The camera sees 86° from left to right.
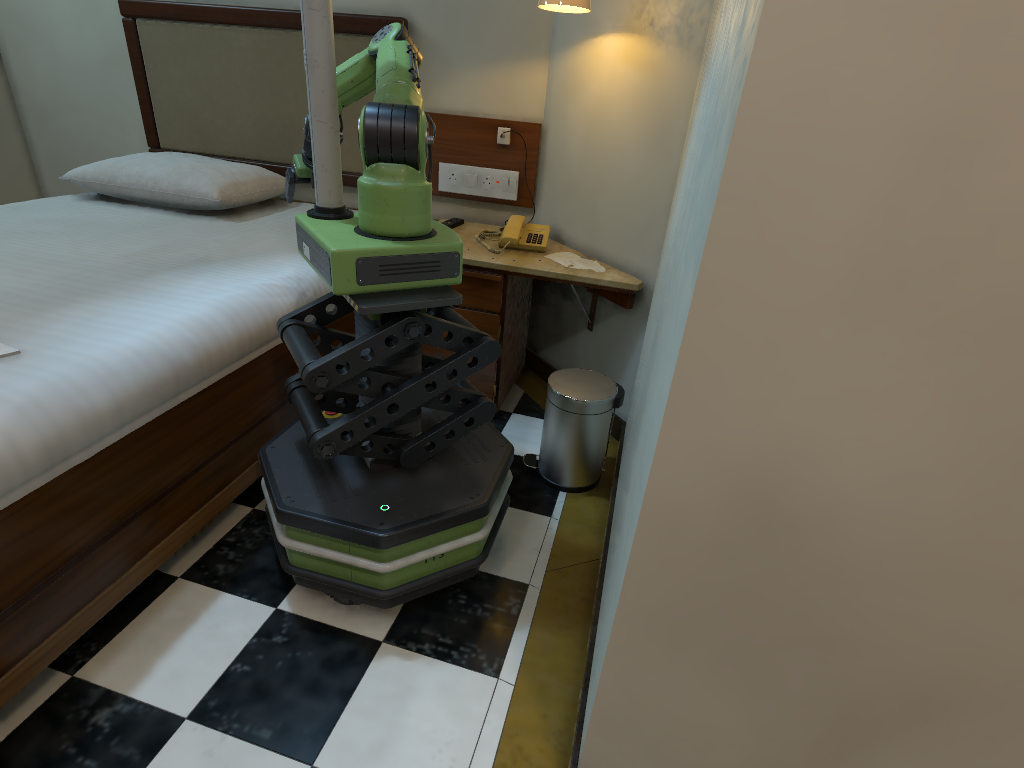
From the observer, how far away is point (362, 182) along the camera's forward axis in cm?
94.5

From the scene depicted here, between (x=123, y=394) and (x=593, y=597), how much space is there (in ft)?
3.23

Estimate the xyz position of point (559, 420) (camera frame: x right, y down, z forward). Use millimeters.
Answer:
(125, 96, 1452)

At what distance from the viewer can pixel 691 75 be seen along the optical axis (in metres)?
1.33

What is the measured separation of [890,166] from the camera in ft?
1.34

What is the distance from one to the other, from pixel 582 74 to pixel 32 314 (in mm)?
1509

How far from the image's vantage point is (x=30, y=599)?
2.711ft

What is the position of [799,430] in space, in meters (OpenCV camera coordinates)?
(0.267, 0.043, 0.514)

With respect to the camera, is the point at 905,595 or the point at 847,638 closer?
the point at 905,595

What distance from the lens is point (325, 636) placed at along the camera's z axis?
42.46 inches

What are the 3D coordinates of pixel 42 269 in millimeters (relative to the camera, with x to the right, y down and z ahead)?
(-1054, -257, 1242)

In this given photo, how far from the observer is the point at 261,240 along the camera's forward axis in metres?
1.61

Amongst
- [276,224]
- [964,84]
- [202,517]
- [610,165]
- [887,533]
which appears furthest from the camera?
[276,224]

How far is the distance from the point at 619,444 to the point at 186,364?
1.13 meters

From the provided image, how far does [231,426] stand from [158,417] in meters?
0.20

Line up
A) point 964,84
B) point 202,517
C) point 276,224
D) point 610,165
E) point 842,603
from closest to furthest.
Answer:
point 964,84
point 842,603
point 202,517
point 610,165
point 276,224

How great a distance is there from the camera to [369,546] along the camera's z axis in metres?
1.01

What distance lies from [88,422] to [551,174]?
59.68 inches

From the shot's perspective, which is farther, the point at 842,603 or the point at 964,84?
the point at 842,603

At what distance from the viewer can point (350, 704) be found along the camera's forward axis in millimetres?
965

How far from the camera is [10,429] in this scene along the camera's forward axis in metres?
0.76

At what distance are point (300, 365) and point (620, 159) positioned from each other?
1108 mm

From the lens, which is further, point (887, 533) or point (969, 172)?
point (887, 533)
